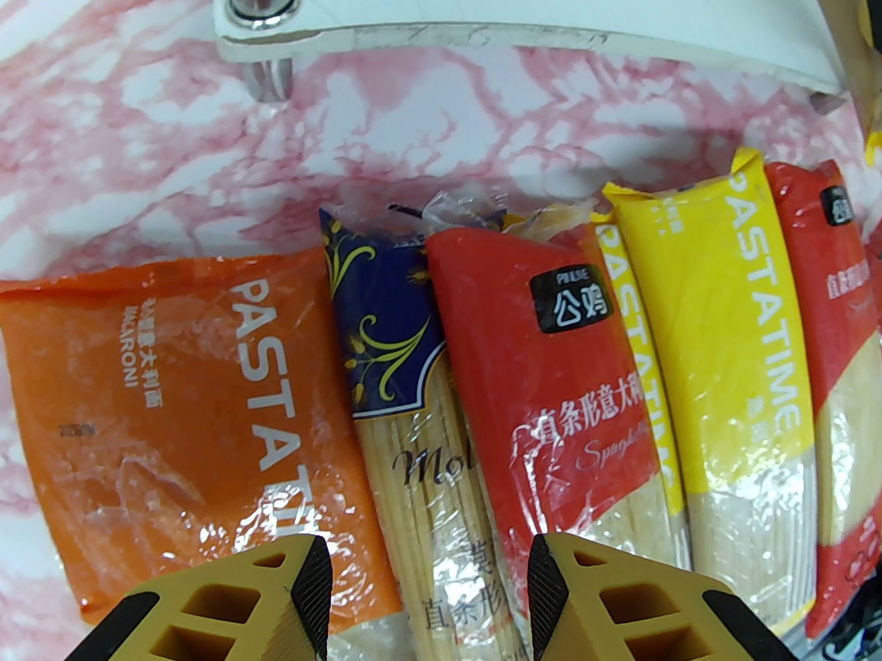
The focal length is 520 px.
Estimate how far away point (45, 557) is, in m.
0.17
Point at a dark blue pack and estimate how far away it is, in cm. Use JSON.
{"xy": [381, 337], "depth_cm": 17.0}
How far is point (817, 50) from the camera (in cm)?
25.7
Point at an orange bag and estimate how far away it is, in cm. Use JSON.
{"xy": [159, 405], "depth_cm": 15.2}
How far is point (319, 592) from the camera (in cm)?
8.1
